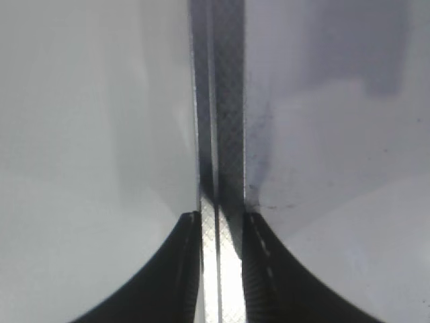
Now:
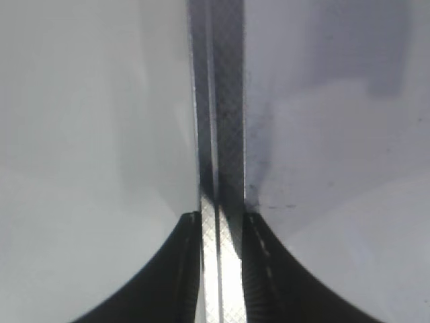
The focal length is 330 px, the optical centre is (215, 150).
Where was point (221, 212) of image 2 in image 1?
[221, 212]
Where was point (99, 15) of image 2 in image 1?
[100, 14]
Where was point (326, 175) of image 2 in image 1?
[326, 176]
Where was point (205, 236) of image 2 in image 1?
[204, 236]
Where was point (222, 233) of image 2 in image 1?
[221, 233]
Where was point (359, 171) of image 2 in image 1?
[358, 172]
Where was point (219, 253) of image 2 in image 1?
[218, 253]
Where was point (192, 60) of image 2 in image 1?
[193, 60]
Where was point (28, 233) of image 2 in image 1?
[26, 233]
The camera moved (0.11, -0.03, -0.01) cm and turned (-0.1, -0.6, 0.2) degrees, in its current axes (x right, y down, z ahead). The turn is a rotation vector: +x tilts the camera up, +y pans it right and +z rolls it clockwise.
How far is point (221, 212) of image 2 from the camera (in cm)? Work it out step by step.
Match in image 1: (221, 212)
Lens distortion: small
With the camera's turn undone = (221, 212) rotated by (0.1, 0.6, -0.2) degrees = (225, 211)
Parallax in x = 225 - 221 = 4 px, too small to triangulate
Depth by eye ≈ 11.9 cm
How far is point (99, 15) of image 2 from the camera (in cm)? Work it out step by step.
Match in image 1: (100, 14)
Lens distortion: small
With the camera's turn undone = (100, 14) rotated by (0.1, 0.6, -0.2) degrees = (103, 14)
Parallax in x = 103 - 99 = 4 px, too small to triangulate
Depth by eye ≈ 10.3 cm
